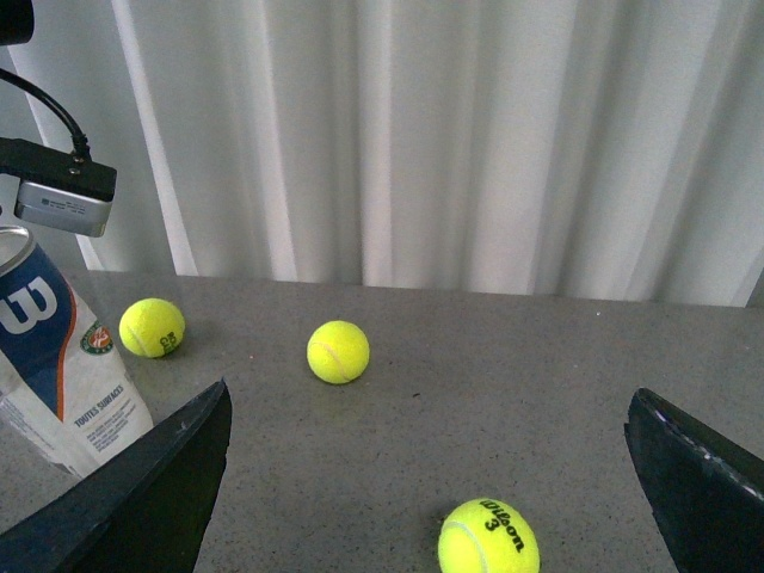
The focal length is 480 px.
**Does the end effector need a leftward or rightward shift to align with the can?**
left

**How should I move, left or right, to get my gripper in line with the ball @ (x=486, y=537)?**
right

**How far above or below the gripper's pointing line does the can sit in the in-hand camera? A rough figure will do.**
down 0.14 m

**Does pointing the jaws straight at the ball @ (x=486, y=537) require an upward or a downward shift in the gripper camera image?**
down

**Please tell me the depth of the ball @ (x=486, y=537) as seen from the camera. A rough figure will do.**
0.30 m

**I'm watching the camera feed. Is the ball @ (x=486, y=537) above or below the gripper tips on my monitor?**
below

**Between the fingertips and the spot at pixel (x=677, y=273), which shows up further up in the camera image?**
the spot at pixel (x=677, y=273)

